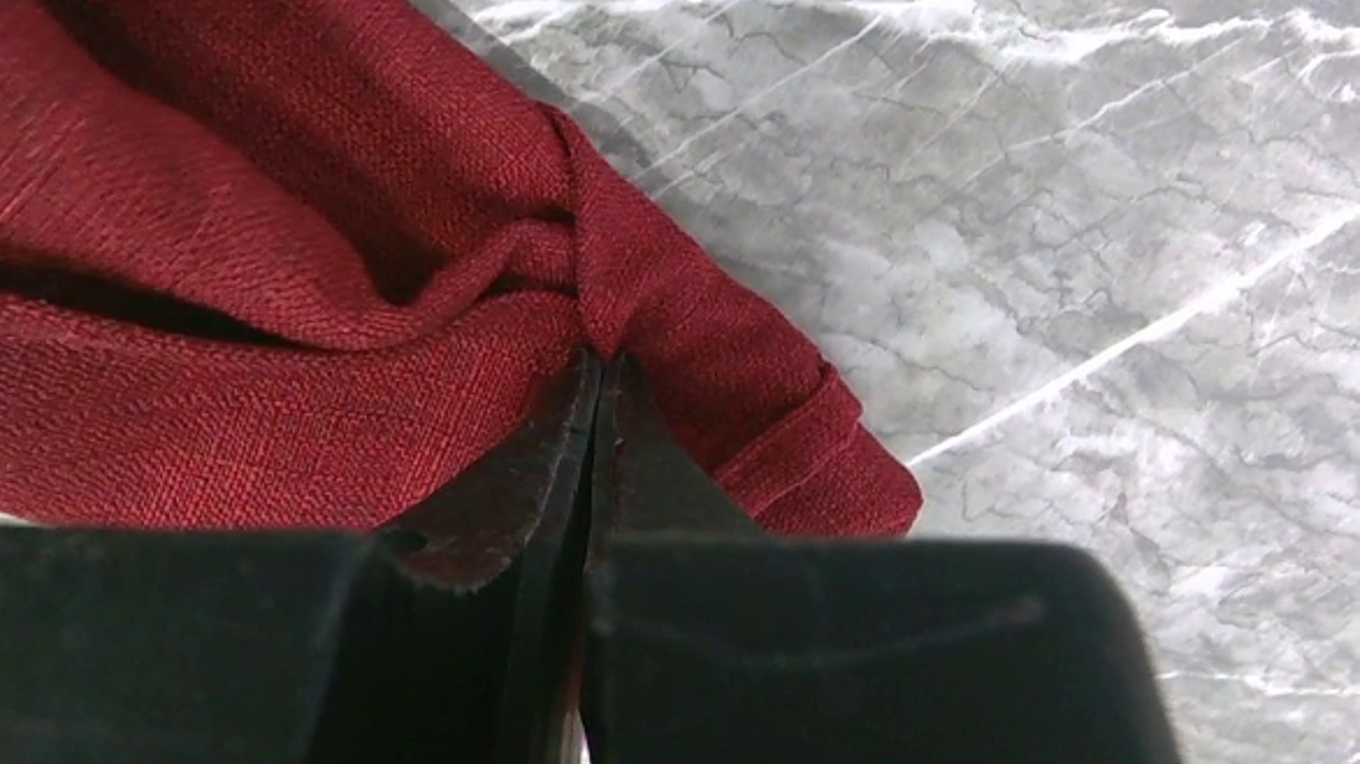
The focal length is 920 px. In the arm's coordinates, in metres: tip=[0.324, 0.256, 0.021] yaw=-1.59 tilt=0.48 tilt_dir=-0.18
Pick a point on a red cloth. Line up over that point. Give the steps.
Red cloth: pixel (237, 256)
Spot straight below the gripper: (599, 346)
Offset right in the image ≈ -0.049 m
Offset up in the image ≈ 0.030 m
Image right, in the arm's axes = (cos(yaw), sin(yaw)) = (cos(-1.59), sin(-1.59)) = (-0.019, -1.000)
Image up, in the arm's axes = (-sin(yaw), cos(yaw)) = (1.000, -0.019)
Move = offset right * image right + offset up * image up = -0.049 * (-0.019, -1.000) + 0.030 * (1.000, -0.019) = (0.031, 0.048) m
New position = tip + move = (0.324, 0.256) + (0.031, 0.048) = (0.355, 0.304) m
Length of the move = sqrt(0.031^2 + 0.048^2) = 0.057 m
Lined up before the move (within 0.02 m)? 0.057 >= 0.02, so no
